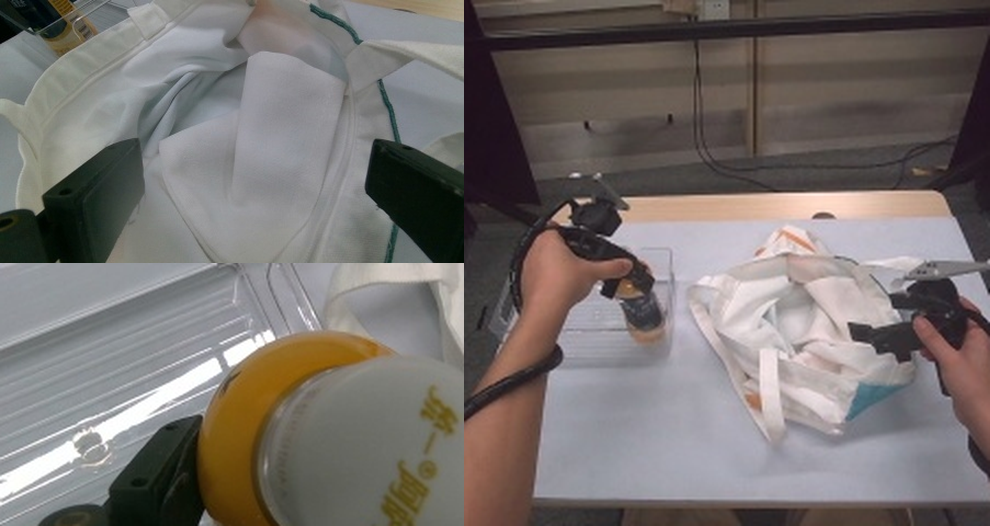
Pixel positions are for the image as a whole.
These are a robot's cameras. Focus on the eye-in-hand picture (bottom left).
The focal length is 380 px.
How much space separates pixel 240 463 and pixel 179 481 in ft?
0.04

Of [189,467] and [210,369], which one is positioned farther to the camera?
[210,369]

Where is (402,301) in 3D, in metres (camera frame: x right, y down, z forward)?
(0.116, -0.064, 0.250)

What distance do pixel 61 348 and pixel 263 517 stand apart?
0.20 m

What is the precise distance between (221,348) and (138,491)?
180mm

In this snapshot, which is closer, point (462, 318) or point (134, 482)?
point (134, 482)

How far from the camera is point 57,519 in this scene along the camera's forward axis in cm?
7.1

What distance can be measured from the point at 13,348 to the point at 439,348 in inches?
10.52

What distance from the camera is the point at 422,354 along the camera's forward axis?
246mm

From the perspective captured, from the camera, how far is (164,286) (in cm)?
24.8

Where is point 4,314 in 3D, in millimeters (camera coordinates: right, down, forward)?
(-130, -45, 242)

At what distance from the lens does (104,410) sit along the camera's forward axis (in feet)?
0.78

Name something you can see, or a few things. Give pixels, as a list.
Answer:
- white cap (389,471)

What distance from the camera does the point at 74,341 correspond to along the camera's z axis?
0.24 metres

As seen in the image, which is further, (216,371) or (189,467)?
(216,371)

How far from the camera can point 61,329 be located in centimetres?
24.2

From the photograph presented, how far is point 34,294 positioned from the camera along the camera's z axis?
24.4cm

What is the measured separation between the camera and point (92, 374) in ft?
0.79
